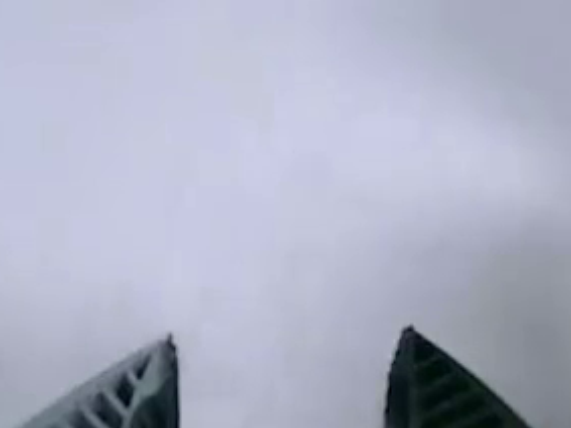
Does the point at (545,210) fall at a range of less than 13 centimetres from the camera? no
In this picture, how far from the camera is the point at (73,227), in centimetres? I'd say 24.7 centimetres.
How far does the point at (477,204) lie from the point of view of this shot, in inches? Approximately 9.9 inches.
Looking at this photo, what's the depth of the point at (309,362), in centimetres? The point at (309,362) sits about 22.5 centimetres away.
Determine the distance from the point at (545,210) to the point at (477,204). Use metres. I'd say 0.018 metres.
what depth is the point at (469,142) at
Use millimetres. Around 264 millimetres.
